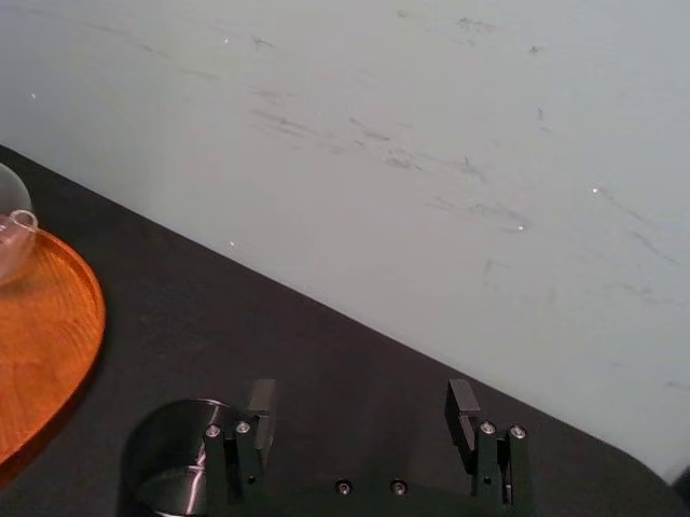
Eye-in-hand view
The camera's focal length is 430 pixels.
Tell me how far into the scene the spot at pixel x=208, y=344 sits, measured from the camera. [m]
0.348 meters, roughly.

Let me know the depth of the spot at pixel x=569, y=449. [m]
0.371 meters.

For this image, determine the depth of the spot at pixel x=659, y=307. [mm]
Estimated at 342 millimeters.

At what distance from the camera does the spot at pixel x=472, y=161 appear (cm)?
I'd estimate 34.8 centimeters.

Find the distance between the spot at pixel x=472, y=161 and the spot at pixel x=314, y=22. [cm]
Estimated: 17.5 centimeters.

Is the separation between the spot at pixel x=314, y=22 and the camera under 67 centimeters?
Yes.

